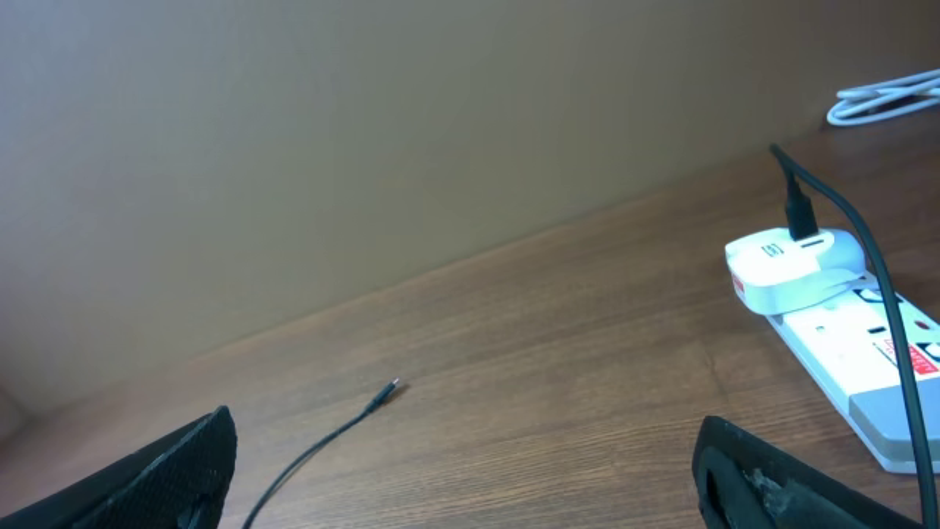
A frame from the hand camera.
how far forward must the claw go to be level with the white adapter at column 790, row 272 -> Approximately 18.7 cm.
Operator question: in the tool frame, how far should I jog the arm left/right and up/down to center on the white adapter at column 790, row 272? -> Right by 19.5 cm, down by 5.2 cm.
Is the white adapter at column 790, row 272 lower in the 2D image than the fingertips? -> No.
